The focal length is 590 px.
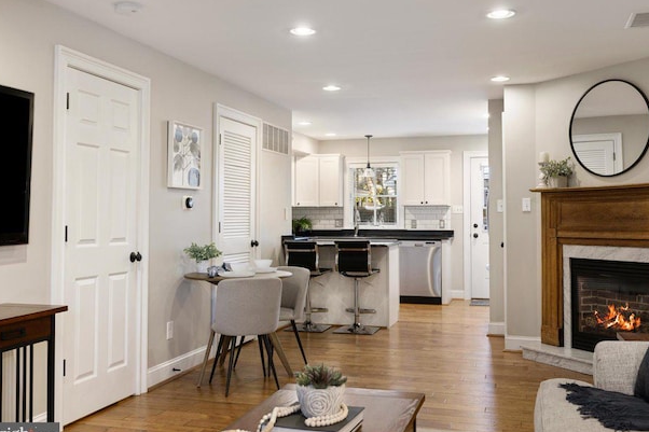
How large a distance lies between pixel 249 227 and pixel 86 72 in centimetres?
270

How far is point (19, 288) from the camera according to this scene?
10.8 feet

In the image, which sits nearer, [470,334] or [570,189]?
[570,189]

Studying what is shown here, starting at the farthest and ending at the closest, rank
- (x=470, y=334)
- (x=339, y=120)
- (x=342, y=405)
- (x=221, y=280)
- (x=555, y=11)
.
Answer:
1. (x=339, y=120)
2. (x=470, y=334)
3. (x=221, y=280)
4. (x=555, y=11)
5. (x=342, y=405)

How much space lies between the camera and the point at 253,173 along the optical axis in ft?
20.6

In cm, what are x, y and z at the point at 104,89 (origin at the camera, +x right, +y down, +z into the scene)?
(-148, -85, 398)

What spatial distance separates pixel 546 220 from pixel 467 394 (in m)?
2.02

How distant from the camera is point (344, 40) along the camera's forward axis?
4349mm

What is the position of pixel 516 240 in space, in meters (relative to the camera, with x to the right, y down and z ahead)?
(1.88, 0.24, 5.73)

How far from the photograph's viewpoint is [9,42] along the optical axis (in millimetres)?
3234

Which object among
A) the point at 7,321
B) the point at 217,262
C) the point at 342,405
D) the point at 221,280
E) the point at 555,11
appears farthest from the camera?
the point at 217,262

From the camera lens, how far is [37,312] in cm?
285

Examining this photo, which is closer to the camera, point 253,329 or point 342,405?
point 342,405

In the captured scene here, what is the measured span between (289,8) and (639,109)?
312cm

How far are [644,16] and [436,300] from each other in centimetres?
559

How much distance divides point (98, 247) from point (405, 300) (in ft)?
19.1

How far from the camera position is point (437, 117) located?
7.76 m

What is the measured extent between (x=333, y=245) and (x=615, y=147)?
3176 mm

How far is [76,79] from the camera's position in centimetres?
373

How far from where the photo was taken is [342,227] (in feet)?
32.7

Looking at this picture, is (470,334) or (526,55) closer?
(526,55)

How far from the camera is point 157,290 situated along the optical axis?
4.57m

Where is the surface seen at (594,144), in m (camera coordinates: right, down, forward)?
(2.41, -0.63, 5.24)
